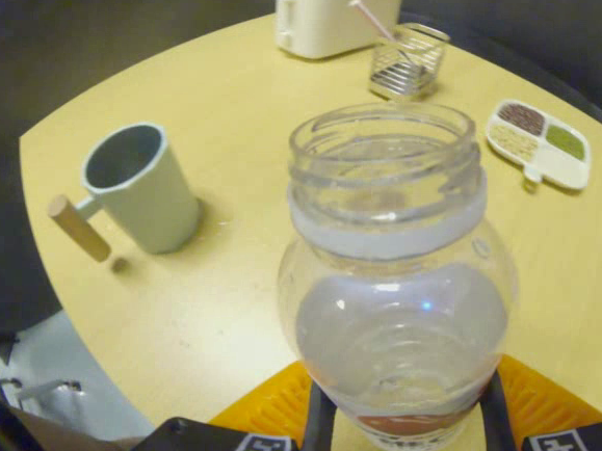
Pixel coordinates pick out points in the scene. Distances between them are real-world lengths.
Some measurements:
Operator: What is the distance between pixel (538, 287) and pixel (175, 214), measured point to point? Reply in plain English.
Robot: Between pixel (538, 287) and pixel (175, 214), the distance is 13.3 inches.
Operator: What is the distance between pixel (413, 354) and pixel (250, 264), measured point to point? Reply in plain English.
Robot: Between pixel (413, 354) and pixel (250, 264), the distance is 9.5 inches.
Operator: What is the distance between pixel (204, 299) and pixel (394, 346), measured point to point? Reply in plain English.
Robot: Between pixel (204, 299) and pixel (394, 346), the distance is 9.5 inches.
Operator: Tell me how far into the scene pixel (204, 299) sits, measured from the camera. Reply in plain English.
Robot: The depth of pixel (204, 299) is 11.4 inches.
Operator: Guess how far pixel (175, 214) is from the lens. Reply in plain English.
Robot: Measured from the camera, pixel (175, 214) is 11.4 inches away.
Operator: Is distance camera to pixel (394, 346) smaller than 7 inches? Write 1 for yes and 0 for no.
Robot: 1
